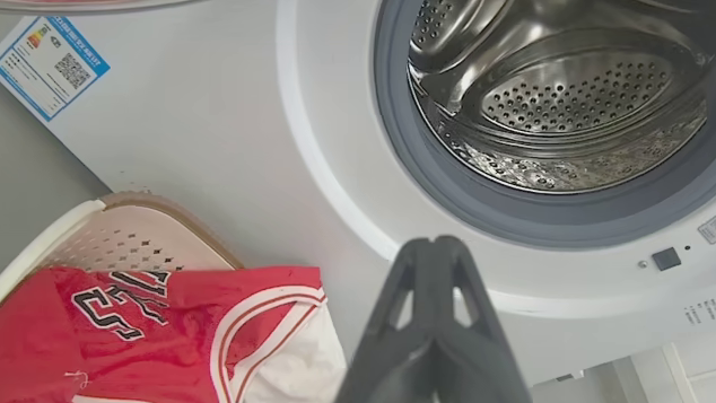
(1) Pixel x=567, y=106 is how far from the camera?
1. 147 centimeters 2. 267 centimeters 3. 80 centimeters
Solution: 3. 80 centimeters
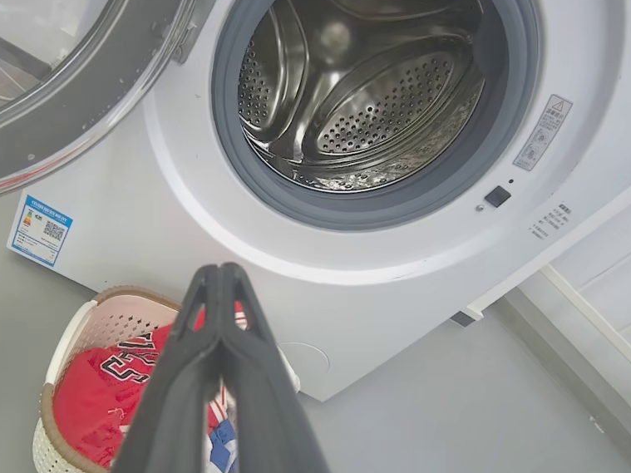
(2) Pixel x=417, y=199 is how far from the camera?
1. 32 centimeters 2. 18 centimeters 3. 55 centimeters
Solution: 3. 55 centimeters
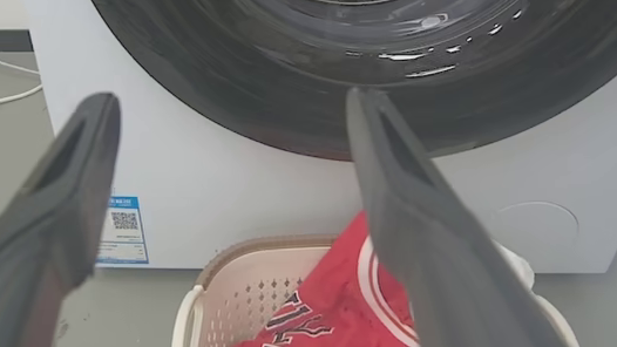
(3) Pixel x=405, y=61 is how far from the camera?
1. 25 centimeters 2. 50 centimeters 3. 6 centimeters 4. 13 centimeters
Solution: 2. 50 centimeters
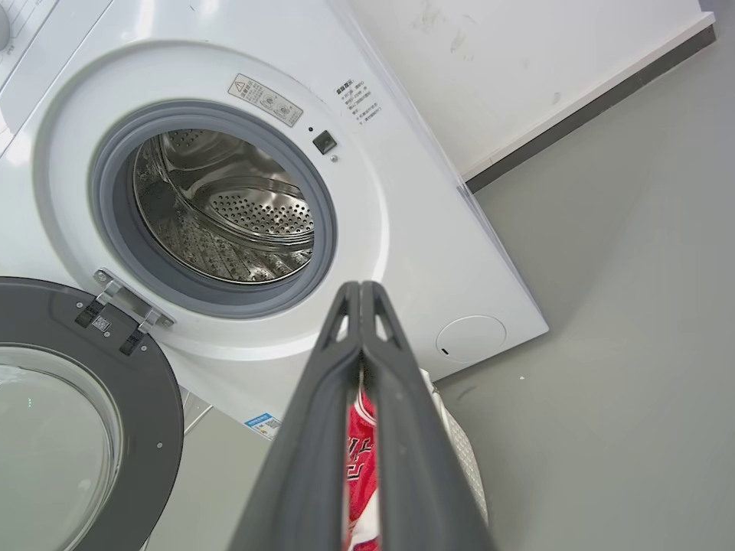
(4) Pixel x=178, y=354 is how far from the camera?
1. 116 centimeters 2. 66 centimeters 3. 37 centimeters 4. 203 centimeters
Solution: 2. 66 centimeters
